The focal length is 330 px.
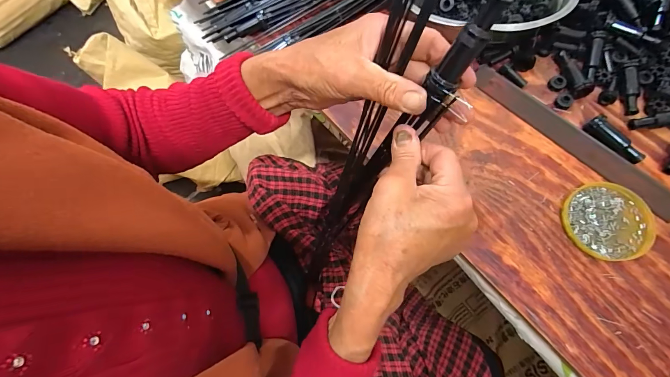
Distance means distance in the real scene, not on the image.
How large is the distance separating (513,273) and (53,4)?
247.5 cm

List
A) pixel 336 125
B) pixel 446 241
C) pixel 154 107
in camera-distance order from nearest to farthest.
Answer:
pixel 446 241
pixel 154 107
pixel 336 125

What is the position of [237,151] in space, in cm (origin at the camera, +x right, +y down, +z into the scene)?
(-32.1, -12.2, 107.5)

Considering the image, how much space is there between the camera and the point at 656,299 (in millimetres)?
327

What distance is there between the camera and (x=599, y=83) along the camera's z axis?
40.8cm

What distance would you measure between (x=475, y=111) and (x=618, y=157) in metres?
0.162

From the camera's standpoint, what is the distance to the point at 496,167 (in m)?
0.390

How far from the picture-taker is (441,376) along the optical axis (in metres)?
0.478

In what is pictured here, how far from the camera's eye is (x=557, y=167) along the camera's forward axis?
38.5 cm

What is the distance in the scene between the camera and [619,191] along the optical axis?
0.361 meters

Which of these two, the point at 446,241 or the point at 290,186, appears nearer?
the point at 446,241

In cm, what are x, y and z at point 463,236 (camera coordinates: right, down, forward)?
(9.4, 3.5, 23.8)

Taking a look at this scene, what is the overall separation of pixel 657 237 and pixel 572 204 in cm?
8.6

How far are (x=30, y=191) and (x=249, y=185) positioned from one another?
0.413m

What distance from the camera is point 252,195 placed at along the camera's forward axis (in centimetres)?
55.1

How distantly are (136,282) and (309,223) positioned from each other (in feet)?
1.163

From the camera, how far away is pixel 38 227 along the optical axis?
14.1 centimetres

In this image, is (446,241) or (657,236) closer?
(446,241)

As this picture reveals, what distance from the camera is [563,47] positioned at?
16.70 inches

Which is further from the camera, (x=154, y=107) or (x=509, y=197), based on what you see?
(x=509, y=197)

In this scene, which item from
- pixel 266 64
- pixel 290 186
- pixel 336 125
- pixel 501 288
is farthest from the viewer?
pixel 290 186

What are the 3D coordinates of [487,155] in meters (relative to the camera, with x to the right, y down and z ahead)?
(0.186, -0.041, 0.398)

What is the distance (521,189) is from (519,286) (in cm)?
11.0
